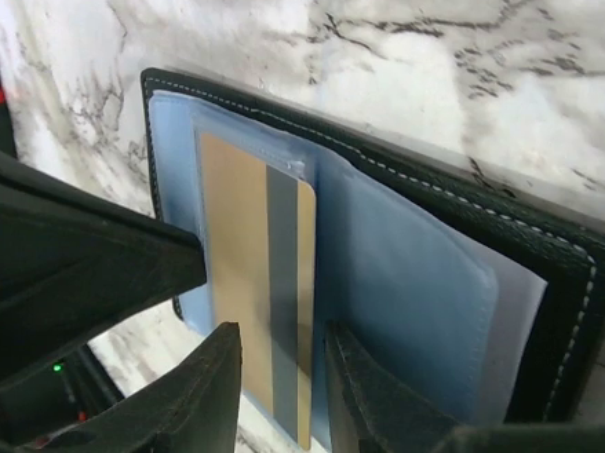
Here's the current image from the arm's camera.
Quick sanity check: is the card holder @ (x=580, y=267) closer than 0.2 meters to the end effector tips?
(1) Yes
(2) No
(1) Yes

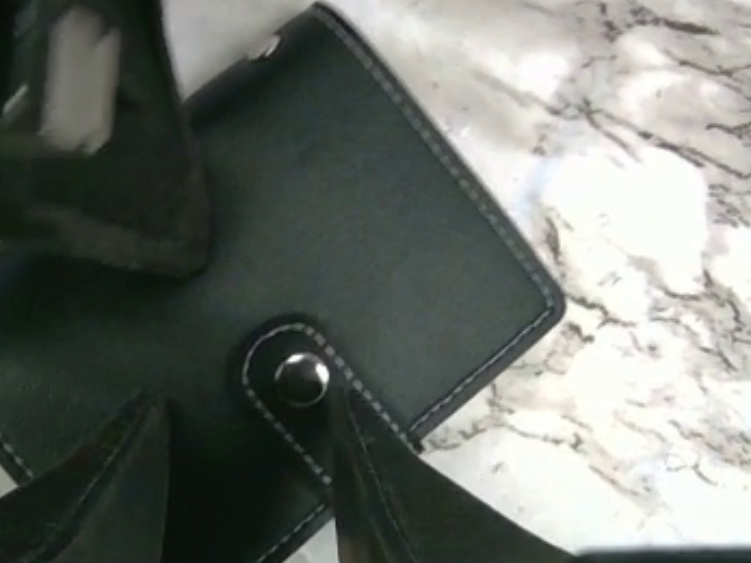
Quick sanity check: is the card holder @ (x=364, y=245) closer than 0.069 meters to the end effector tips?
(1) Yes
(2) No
(1) Yes

